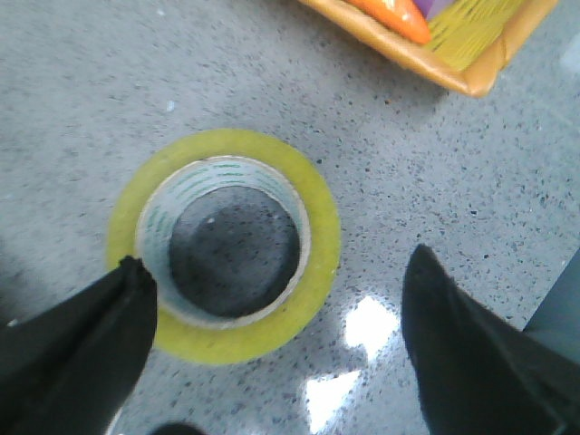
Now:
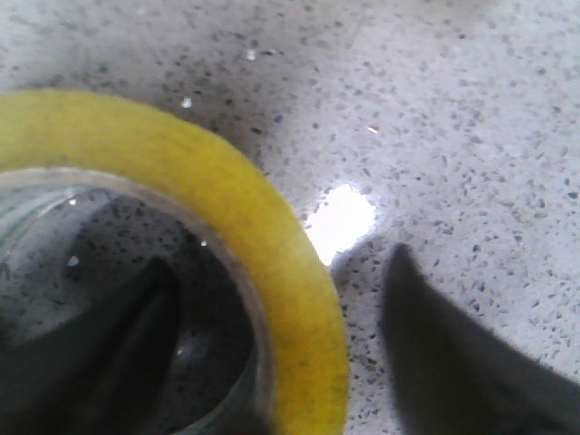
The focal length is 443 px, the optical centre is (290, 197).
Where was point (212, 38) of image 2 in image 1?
[291, 123]
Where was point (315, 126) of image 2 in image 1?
[337, 166]
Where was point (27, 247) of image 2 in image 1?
[191, 211]
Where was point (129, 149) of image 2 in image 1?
[262, 151]
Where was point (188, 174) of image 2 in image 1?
[283, 162]
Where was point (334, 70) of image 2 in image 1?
[349, 141]
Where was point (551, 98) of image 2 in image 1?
[461, 162]
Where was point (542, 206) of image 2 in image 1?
[456, 216]
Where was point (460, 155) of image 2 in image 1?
[411, 187]
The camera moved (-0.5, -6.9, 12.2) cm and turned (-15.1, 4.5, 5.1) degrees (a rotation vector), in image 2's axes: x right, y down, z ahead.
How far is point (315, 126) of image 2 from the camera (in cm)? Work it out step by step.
Same point in image 1: (337, 166)
Lens distortion: small
Corrected for the turn = (337, 166) rotated by (15.1, -4.5, -5.1) degrees = (295, 41)
Parallax in y = 41 - 126 = -85 px
Pixels from centre = 41 - 197 = -156 px
Depth = (focal length × move down - pixels from centre × move ahead) / parallax = (443 × (-6.9) - (-156) × 12.2) / (-85) = (-3056.7 - (-1903.2)) / (-85) = -1153.5 / (-85) = 13.6 cm
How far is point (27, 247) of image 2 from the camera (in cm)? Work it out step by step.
Same point in image 1: (191, 211)
Lens distortion: small
Corrected for the turn = (191, 211) rotated by (15.1, -4.5, -5.1) degrees = (147, 102)
Parallax in y = 102 - 247 = -145 px
Pixels from centre = 102 - 197 = -95 px
Depth = (focal length × move down - pixels from centre × move ahead) / parallax = (443 × (-6.9) - (-95) × 12.2) / (-145) = (-3056.7 - (-1159)) / (-145) = -1897.7 / (-145) = 13.1 cm
